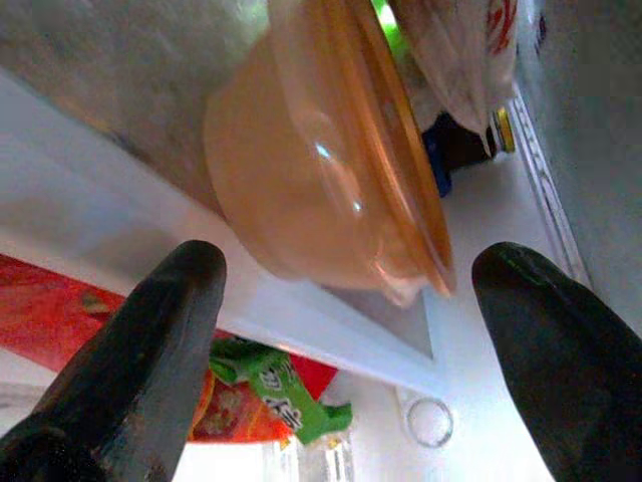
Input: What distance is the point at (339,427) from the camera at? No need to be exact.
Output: 0.39 m
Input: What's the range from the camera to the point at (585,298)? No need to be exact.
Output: 0.07 m
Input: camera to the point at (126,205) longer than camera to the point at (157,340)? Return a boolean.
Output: true
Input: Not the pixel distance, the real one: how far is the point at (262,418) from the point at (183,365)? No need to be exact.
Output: 0.39 m
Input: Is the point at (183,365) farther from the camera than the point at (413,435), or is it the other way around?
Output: the point at (413,435)
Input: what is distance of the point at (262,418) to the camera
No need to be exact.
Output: 0.43 m
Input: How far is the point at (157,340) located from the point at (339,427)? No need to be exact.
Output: 0.37 m
